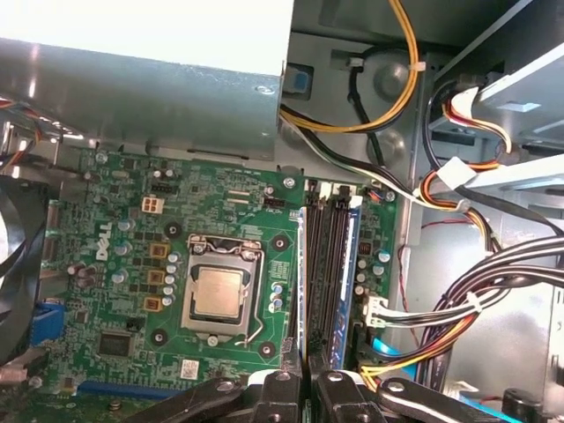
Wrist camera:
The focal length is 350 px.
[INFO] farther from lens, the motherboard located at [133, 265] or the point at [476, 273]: The motherboard located at [133, 265].
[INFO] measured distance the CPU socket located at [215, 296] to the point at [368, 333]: 4.2 inches.
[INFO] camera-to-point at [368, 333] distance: 9.1 inches.
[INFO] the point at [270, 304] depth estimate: 9.7 inches.
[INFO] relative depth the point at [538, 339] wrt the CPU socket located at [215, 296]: 1.5 inches.
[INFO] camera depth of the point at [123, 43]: 4.1 inches.
